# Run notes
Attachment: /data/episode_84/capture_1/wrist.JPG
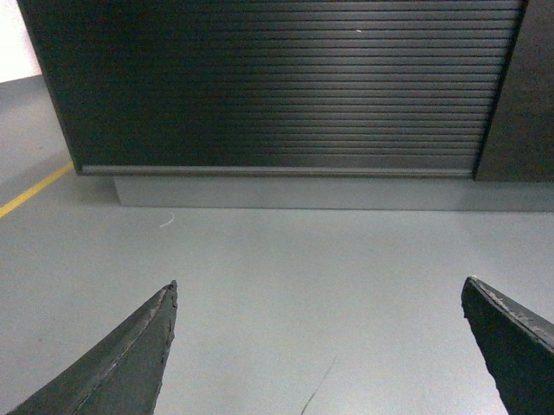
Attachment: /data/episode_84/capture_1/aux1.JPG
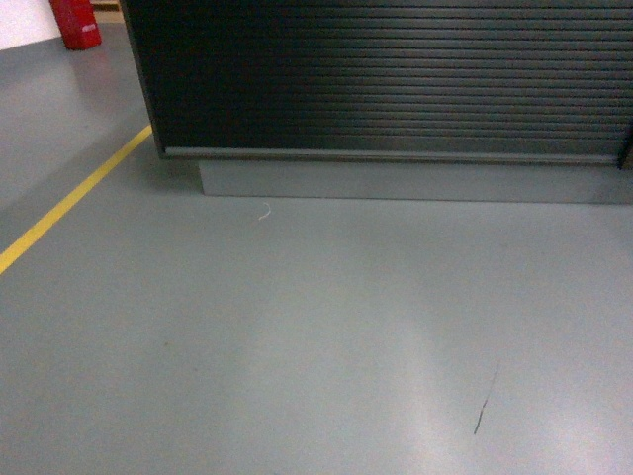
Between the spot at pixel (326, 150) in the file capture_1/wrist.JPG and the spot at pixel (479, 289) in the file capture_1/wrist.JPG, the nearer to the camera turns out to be the spot at pixel (479, 289) in the file capture_1/wrist.JPG.
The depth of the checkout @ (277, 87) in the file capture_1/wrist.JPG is 105 cm.
